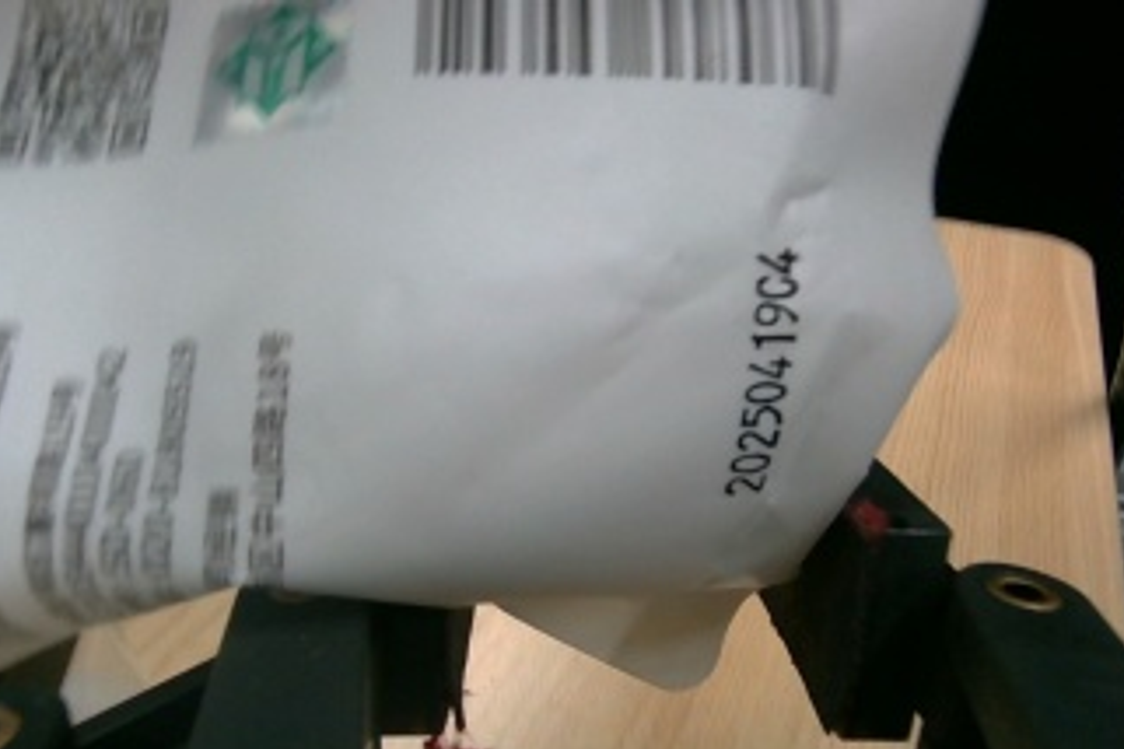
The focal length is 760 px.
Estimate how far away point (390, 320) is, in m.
0.07
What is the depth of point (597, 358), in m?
0.07
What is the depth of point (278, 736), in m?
0.05
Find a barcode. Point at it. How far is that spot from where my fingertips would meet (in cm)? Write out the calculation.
Where the fingertips would meet: pixel (608, 471), depth ~ 11.4 cm
Barcode: pixel (684, 50), depth ~ 6.6 cm
Ahead = object depth - fingertip depth = 6.6 - 11.4 = -4.8 cm
Right of the fingertips ~ 0.3 cm
Down from the fingertips ~ -4.0 cm
Straight-line distance = sqrt(ahead**2 + right**2 + down**2) = sqrt((-4.8)**2 + 0.3**2 + (-4.0)**2) = 6.3 cm
